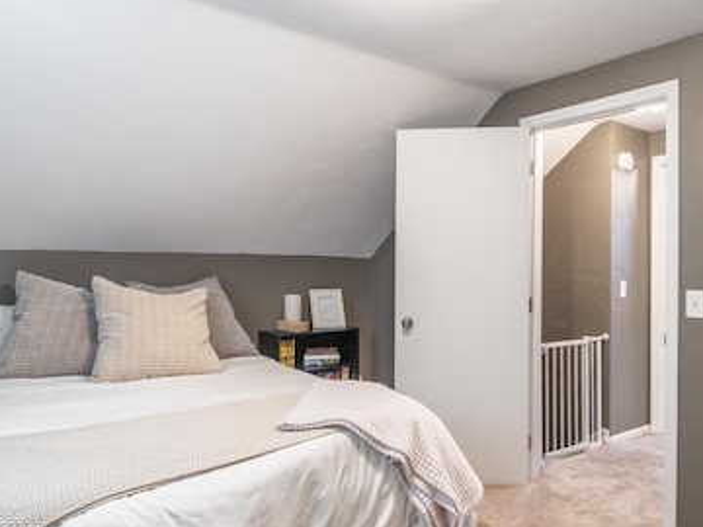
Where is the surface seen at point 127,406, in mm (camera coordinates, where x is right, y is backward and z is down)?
(-805, -2151, 522)

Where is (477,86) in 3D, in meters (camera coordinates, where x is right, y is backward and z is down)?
(0.73, -3.25, -1.02)

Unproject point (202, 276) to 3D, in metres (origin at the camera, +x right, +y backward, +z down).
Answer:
(-0.93, -3.70, 0.08)

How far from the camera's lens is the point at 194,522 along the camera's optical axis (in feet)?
4.74

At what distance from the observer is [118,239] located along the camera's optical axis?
11.0 feet

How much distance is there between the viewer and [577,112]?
2.92 m

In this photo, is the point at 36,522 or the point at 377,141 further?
the point at 377,141

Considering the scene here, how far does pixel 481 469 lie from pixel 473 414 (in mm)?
305

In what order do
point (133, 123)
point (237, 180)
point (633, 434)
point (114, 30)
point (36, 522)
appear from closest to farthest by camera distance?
1. point (36, 522)
2. point (114, 30)
3. point (133, 123)
4. point (237, 180)
5. point (633, 434)

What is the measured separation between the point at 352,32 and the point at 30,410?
195 cm

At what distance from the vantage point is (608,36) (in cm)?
247

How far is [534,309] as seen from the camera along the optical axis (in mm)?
3201

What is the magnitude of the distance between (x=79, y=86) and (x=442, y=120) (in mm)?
1959

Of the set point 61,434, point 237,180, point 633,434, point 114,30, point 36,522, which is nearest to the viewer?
point 36,522

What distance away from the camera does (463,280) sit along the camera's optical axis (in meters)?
3.19

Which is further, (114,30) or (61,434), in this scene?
(114,30)

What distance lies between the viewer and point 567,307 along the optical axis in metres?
3.94

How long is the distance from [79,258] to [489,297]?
7.56ft

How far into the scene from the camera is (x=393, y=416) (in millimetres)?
1890

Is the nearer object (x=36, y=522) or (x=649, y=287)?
(x=36, y=522)

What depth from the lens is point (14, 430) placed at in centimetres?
185

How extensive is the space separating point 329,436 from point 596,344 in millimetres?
2755

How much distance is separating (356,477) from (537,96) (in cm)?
235
